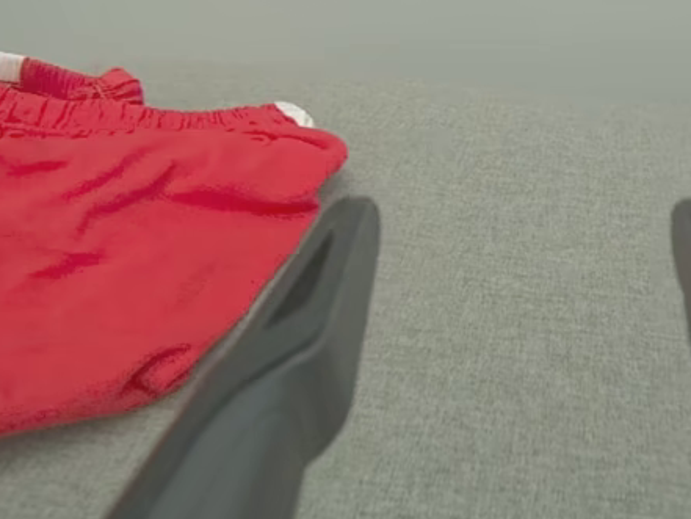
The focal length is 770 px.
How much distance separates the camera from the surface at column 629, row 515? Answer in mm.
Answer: Roughly 191 millimetres
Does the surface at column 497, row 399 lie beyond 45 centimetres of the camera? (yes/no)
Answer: No
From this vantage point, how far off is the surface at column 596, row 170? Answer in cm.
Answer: Roughly 32.1 centimetres
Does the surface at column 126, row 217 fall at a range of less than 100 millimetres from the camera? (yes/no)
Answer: No
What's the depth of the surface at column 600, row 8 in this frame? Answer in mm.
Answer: Roughly 633 millimetres
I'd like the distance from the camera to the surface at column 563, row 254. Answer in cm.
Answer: Roughly 27.4 centimetres
